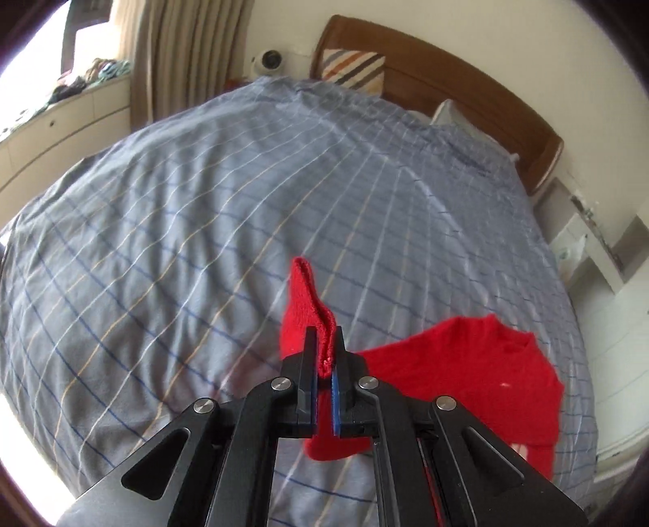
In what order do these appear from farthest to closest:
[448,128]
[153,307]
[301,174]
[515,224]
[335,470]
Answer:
[448,128] > [515,224] > [301,174] > [153,307] > [335,470]

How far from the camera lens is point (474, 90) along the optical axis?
1025 millimetres

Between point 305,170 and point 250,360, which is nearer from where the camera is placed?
point 250,360

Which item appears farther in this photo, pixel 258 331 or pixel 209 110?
pixel 209 110

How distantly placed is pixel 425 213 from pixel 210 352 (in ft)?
1.686

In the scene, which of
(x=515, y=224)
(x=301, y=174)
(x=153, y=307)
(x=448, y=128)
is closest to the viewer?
(x=153, y=307)

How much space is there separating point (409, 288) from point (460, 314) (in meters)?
0.108

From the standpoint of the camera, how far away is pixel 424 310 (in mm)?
345

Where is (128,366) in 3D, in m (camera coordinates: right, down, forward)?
(-0.196, 0.098, 0.184)

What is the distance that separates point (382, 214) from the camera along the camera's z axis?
1.539 feet

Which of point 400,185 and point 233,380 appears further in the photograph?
point 400,185

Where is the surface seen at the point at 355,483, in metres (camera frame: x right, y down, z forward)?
(0.033, 0.210, 0.176)

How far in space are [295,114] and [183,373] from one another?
30.70 inches

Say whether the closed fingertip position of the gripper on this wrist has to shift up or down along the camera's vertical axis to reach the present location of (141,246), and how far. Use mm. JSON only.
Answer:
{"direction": "up", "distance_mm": 65}

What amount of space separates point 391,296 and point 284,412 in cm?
29.5

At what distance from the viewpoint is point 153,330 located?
220 mm

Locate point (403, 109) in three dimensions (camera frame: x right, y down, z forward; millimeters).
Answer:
(406, -794, 1017)

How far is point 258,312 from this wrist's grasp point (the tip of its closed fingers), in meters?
0.157

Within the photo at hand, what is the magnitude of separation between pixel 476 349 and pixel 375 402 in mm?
353

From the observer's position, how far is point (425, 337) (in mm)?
307

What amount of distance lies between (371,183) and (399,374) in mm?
420

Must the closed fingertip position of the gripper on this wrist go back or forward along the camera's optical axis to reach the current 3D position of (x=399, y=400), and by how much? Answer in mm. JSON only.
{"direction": "back", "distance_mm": 67}

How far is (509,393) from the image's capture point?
0.927ft

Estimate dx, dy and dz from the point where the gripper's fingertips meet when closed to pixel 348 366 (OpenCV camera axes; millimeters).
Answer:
(10, -1, -47)

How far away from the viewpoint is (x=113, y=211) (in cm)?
28.6

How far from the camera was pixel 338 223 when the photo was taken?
0.401 meters

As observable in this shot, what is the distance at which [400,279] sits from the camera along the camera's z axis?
1.200 feet
